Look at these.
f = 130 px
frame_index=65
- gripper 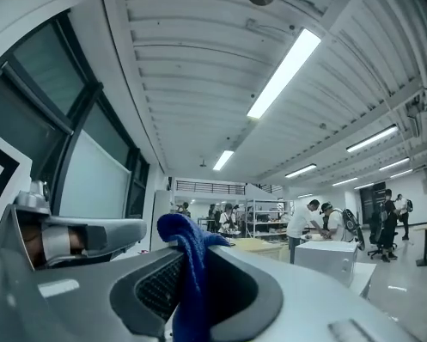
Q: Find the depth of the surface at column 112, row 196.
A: 5.7 ft
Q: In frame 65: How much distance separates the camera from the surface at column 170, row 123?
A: 7.4 ft
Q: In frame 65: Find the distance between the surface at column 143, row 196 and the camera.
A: 10.0 ft
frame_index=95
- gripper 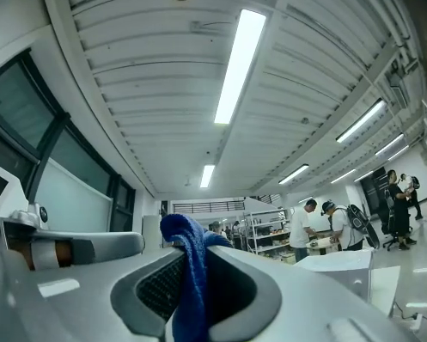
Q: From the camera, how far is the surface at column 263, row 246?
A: 12.9 ft
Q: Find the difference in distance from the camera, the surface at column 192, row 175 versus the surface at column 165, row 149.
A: 3.6 ft
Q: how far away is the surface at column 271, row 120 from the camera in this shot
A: 6.7 ft
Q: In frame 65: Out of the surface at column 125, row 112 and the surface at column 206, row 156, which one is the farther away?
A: The surface at column 206, row 156
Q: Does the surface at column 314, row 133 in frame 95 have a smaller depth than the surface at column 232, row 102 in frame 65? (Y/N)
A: N
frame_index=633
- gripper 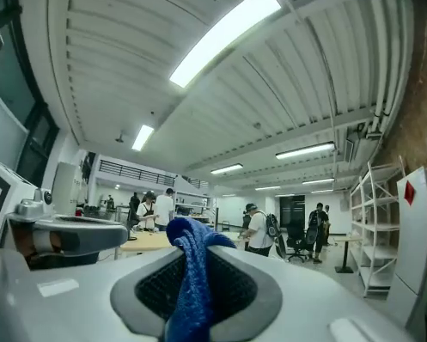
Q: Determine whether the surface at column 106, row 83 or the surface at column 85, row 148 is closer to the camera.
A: The surface at column 106, row 83
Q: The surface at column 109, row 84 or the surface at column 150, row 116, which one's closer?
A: The surface at column 109, row 84
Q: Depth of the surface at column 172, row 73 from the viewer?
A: 3.5 ft
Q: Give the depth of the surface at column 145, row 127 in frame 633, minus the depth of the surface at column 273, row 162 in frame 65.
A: -6.4 ft
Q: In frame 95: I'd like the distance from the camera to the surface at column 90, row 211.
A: 4.7 ft
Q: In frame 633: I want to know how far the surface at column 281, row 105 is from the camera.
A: 5.9 ft
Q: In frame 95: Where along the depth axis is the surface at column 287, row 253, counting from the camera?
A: 11.8 ft
